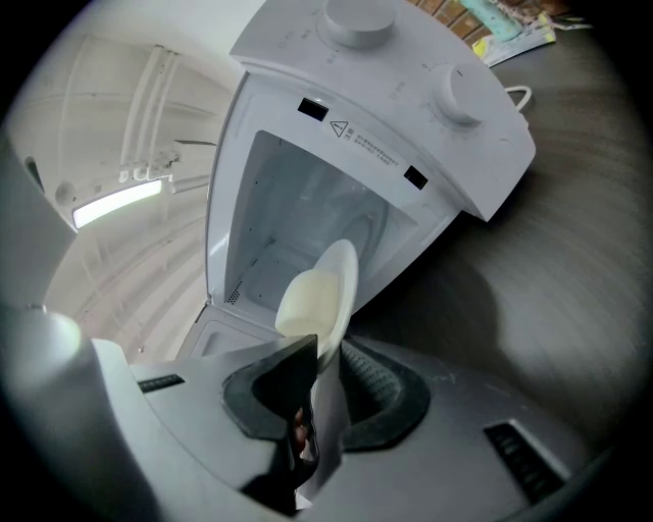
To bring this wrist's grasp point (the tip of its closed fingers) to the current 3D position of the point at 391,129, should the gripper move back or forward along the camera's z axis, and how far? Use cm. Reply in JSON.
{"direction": "back", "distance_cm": 1.9}

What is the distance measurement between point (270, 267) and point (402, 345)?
340 millimetres

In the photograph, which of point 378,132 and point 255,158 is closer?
point 378,132

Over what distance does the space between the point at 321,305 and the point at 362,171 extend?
0.118 metres

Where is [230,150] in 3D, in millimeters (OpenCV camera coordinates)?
(-90, -101, 109)

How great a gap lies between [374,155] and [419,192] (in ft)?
0.177

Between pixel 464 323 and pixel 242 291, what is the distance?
348mm

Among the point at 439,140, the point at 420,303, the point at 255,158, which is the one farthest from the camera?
the point at 420,303

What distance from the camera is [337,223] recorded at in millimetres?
423

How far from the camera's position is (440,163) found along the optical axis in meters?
0.086

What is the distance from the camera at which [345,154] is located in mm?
113

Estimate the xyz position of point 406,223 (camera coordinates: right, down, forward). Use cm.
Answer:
(8.5, -4.0, 15.6)

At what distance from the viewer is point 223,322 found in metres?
0.235

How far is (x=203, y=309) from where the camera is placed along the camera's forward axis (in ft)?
0.750

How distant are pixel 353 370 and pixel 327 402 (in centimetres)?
19.3

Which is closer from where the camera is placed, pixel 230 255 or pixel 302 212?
pixel 230 255

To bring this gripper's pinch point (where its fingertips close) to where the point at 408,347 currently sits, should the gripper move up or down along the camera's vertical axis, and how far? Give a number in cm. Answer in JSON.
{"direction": "down", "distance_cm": 4.2}

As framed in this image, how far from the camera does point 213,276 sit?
0.209m

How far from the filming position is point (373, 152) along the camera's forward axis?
0.359ft

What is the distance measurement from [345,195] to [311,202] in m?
0.091

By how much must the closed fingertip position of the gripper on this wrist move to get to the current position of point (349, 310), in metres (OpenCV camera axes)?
(0.022, -0.016, 0.002)

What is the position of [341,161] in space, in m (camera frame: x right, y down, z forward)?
(0.011, -0.083, 0.117)

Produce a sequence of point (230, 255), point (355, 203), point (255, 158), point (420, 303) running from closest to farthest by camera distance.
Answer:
point (255, 158) < point (420, 303) < point (230, 255) < point (355, 203)

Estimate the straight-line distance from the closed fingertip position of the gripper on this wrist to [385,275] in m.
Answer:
0.120

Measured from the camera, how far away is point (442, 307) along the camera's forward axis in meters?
0.130

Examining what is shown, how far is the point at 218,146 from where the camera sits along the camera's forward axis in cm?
10.5
